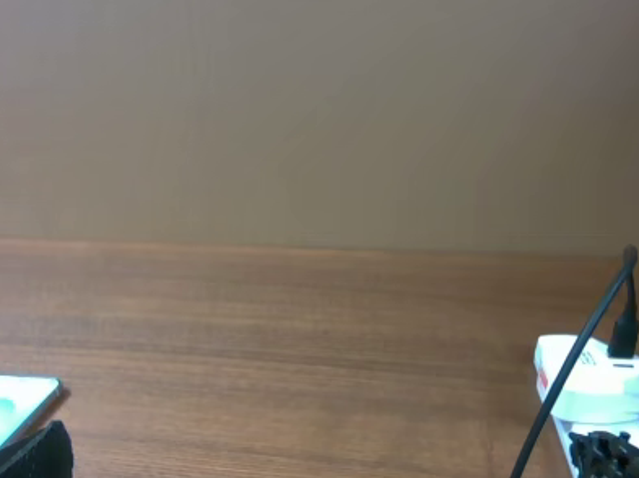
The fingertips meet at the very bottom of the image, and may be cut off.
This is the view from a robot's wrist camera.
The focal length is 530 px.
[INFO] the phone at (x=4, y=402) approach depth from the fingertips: 24 centimetres
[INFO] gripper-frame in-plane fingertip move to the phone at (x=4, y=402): left by 24 centimetres, down by 18 centimetres
